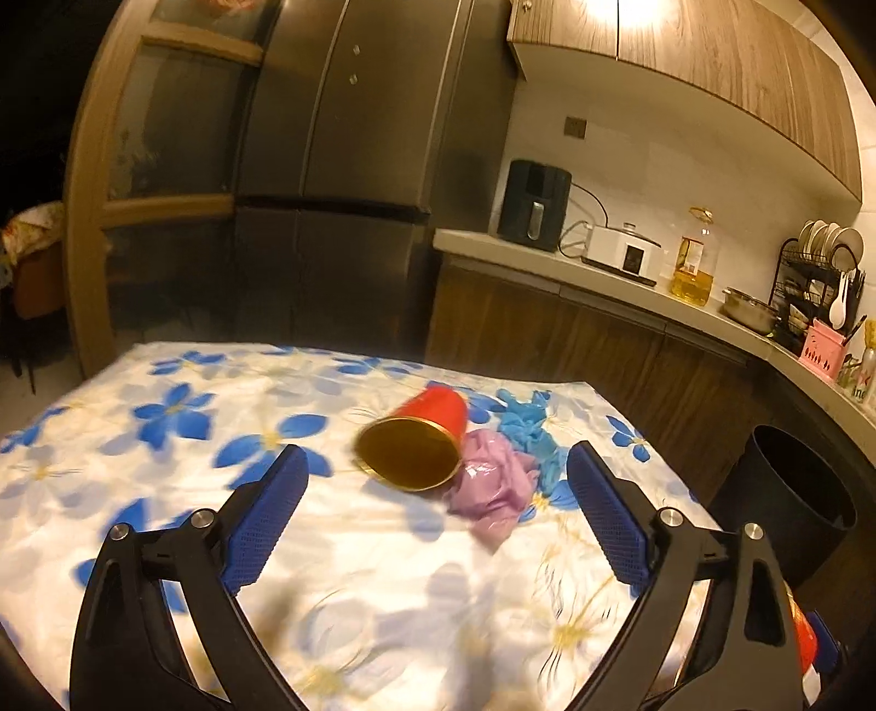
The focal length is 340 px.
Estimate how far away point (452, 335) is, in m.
0.926
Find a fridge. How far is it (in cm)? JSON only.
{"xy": [340, 181], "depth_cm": 74.8}
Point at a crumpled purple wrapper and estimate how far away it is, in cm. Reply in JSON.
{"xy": [493, 490], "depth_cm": 21.2}
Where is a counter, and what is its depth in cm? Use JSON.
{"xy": [603, 274], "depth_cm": 71.3}
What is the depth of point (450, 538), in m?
0.202
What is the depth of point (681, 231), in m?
1.013
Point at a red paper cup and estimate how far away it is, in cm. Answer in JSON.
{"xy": [422, 432], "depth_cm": 22.7}
